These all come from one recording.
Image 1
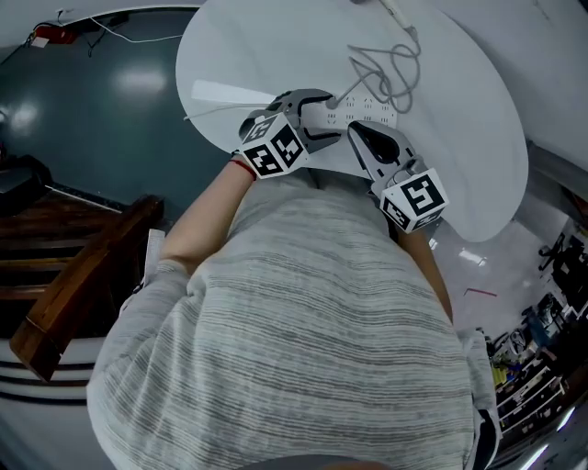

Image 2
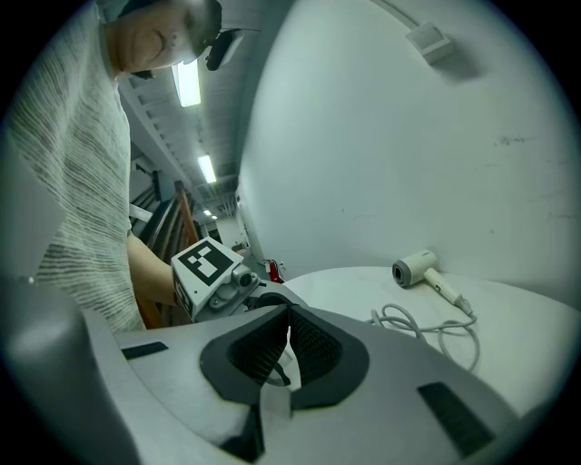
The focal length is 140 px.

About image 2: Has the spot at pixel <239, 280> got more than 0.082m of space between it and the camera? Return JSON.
{"value": true}
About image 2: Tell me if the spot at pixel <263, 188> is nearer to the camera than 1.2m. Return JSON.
{"value": false}
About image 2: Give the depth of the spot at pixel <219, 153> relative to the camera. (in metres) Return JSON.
{"value_m": 2.258}
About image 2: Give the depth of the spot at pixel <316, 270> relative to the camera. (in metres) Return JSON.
{"value_m": 0.969}
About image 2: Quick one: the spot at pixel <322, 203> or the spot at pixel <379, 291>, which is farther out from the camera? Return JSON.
{"value": "spot at pixel <322, 203>"}
